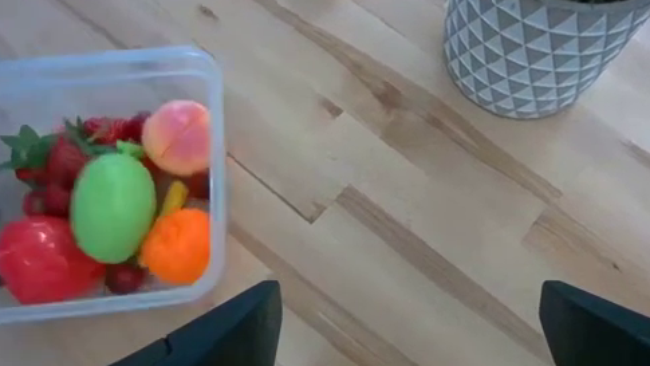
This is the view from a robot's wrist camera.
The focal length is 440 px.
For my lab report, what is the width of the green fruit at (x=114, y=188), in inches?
1.9 inches
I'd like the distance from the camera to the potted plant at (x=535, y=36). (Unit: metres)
0.268 metres
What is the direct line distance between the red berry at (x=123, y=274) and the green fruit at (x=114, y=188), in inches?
2.4 inches
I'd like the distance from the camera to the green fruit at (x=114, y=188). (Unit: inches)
10.3 inches
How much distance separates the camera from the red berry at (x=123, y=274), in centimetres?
28.7 centimetres
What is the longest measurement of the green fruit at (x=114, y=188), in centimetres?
6.9 centimetres
